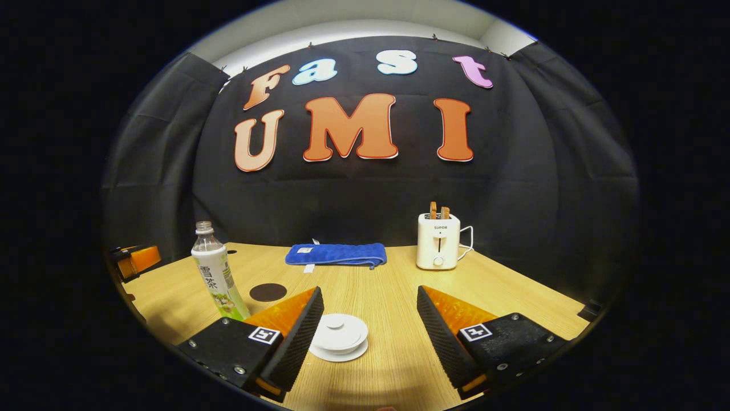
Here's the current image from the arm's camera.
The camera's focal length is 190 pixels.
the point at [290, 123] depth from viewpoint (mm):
702
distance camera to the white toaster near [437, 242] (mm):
493
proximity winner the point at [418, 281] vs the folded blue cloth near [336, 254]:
point at [418, 281]
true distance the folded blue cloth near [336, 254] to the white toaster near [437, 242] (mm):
333
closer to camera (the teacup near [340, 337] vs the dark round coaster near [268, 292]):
teacup
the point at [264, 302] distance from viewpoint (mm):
315
